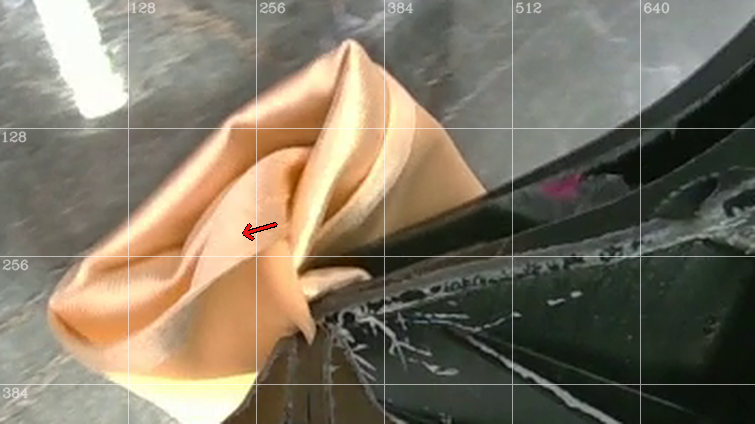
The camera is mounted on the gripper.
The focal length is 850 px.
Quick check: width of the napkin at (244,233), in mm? 35
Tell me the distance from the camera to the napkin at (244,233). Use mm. 141
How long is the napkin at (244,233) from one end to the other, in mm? 76
